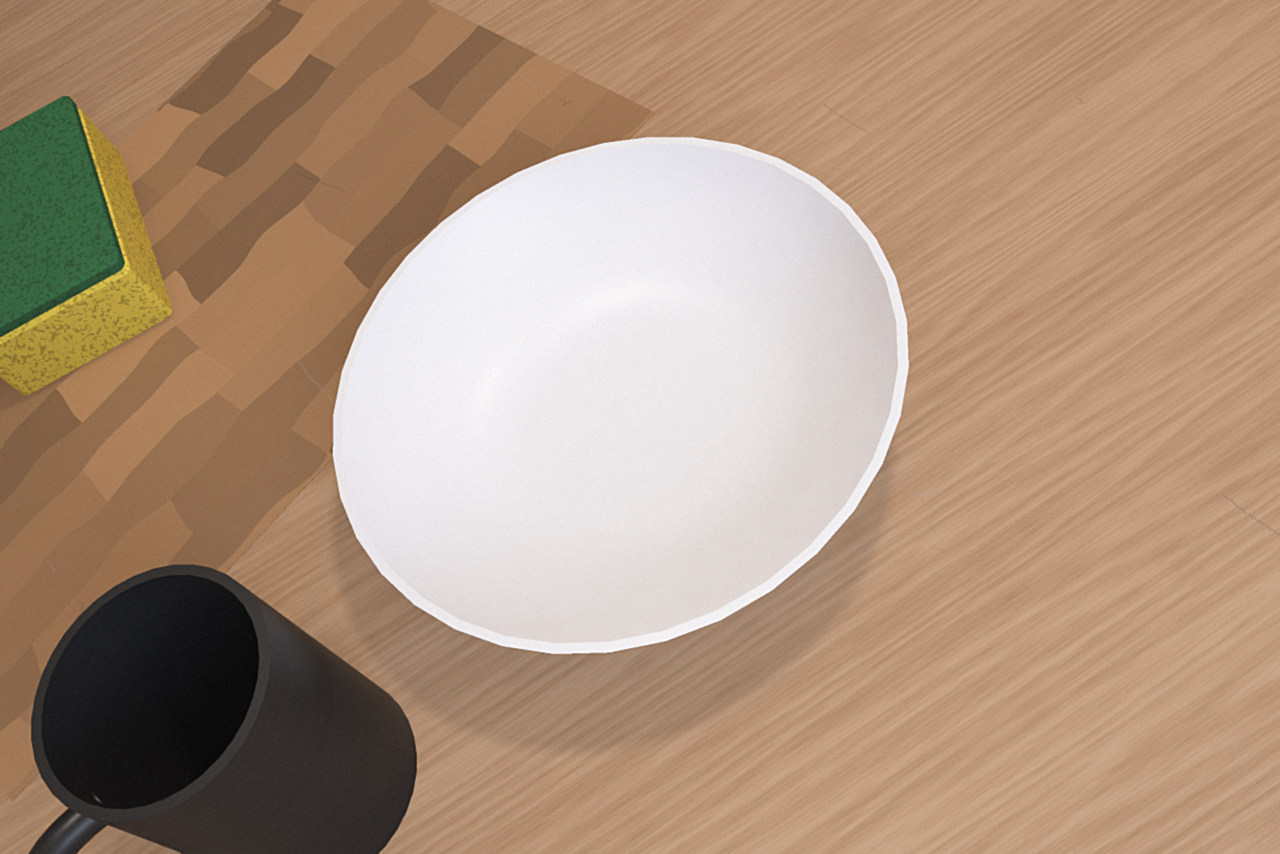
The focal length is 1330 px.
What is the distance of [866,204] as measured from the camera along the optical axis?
0.466 m

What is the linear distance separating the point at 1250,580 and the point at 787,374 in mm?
151

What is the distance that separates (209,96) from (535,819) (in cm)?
36.5

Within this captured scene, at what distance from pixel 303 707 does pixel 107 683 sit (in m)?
0.064

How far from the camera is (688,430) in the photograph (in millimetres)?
436

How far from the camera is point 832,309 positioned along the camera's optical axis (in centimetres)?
42.7

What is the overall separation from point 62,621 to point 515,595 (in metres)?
0.178

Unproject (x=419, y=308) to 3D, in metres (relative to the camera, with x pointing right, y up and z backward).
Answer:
(-0.076, 0.041, -0.459)

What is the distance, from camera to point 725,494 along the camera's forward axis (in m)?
0.421

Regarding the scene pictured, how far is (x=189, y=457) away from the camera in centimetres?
49.1

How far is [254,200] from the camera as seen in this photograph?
0.548m

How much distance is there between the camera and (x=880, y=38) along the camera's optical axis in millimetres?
502

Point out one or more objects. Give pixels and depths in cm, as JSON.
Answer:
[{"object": "bowl", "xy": [620, 395], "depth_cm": 45.0}]

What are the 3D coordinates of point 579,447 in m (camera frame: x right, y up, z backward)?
(-0.020, -0.007, -0.444)

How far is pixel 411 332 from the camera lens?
45.7cm

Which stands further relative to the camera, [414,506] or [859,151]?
[859,151]

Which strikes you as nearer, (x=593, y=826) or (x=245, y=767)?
(x=245, y=767)

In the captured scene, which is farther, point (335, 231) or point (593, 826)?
point (335, 231)
